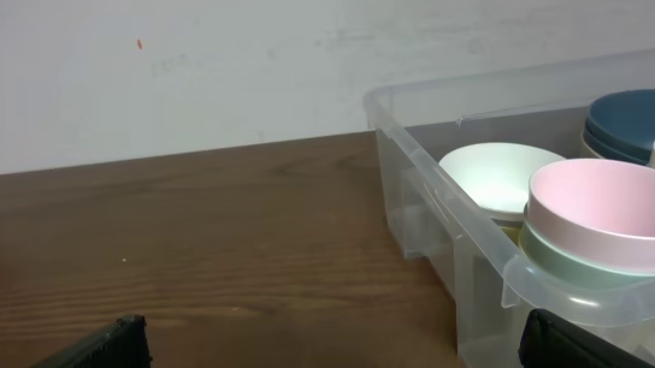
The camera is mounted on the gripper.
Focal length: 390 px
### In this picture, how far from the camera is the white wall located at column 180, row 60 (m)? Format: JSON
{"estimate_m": 0.535}

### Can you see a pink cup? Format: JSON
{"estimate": true}

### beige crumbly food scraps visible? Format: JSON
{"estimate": false}

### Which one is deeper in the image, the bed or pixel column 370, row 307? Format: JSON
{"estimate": null}

